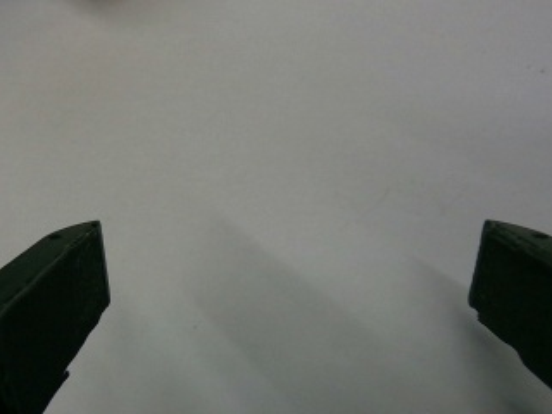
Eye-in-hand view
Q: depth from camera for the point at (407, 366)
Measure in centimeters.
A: 10.3
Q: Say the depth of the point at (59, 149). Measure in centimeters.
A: 17.4
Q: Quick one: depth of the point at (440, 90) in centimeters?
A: 15.3
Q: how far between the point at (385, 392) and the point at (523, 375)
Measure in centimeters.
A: 3.4
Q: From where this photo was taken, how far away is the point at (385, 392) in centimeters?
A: 10.1
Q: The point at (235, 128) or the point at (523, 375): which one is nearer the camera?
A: point at (523, 375)
